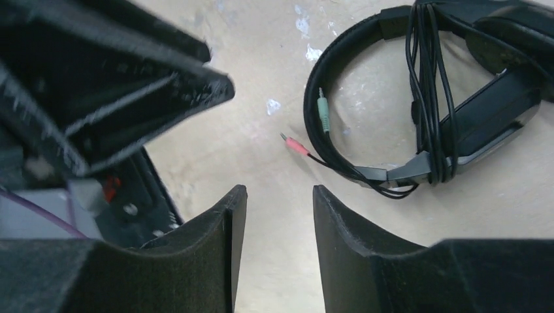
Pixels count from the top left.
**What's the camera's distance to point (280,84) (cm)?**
That's 31 cm.

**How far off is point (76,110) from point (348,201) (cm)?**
Around 23 cm.

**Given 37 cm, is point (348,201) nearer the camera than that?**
yes

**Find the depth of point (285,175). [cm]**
It's roughly 31 cm from the lens.

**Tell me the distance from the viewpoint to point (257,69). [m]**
Depth: 0.32 m.

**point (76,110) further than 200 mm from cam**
no

